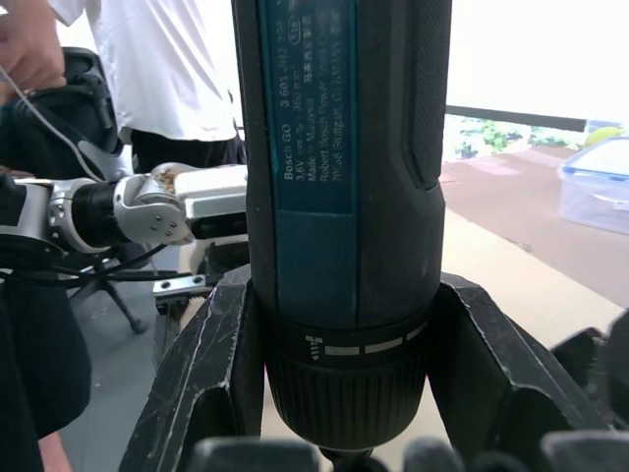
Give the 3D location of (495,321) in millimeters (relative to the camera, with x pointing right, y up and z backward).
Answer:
(32, -16, -68)

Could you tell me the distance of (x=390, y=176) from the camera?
60 millimetres

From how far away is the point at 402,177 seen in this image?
61 mm

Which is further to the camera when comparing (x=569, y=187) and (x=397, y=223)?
(x=569, y=187)

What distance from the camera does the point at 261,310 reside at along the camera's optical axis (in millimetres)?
75

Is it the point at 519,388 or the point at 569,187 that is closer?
the point at 519,388

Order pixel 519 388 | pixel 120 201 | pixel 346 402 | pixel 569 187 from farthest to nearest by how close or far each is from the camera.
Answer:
pixel 569 187, pixel 120 201, pixel 346 402, pixel 519 388

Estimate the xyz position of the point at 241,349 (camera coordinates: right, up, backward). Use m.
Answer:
(-0.012, -0.019, -0.062)

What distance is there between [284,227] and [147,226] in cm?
26.8

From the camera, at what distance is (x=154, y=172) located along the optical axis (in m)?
0.32

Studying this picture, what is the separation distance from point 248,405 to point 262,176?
1.48 inches

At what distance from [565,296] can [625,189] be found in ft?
0.58

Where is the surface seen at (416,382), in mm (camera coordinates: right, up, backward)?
(22, -32, -82)

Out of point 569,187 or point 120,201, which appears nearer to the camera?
point 120,201

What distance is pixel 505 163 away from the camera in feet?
2.35

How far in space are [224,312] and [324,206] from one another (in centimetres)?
2.7

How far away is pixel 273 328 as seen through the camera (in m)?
0.07

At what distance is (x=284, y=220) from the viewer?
64mm

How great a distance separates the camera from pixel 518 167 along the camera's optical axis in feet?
2.23

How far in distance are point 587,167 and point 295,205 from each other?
1.690 ft

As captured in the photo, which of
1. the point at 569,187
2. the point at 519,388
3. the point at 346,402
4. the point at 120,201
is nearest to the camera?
the point at 519,388

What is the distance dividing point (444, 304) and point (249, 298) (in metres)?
0.04

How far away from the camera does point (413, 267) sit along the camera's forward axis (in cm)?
6.6
